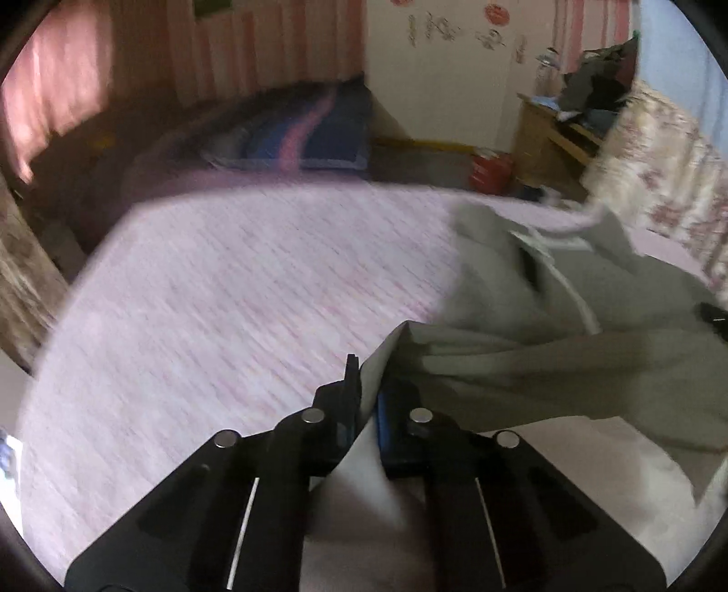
<question>Which is the closer of the two, the spot at (136, 179) or the spot at (190, 312)?</question>
<answer>spot at (190, 312)</answer>
<question>What's the distance to the spot at (473, 293) from the camera position? (Unit: m) Round it. Digits only.</question>
<answer>0.19</answer>
<question>I'm trying to tell which is farther from the camera, the spot at (198, 78) or the spot at (533, 329).</question>
<answer>spot at (198, 78)</answer>
<question>Measure how far the spot at (309, 63) and the spot at (533, 329) are from each other. (Unit: m) Round it. Digits only.</question>
<answer>3.24</answer>
<question>Give me the depth of the spot at (309, 63). (Unit: m) Round it. Digits only.</question>
<answer>2.19</answer>
<question>depth from camera for the spot at (171, 390)
(Unit: m) Round it. Digits only.</question>
<answer>0.15</answer>
<question>how far apart the spot at (171, 390) and the spot at (190, 312)
(Unit: m) Round it. Digits only.</question>
<answer>0.06</answer>
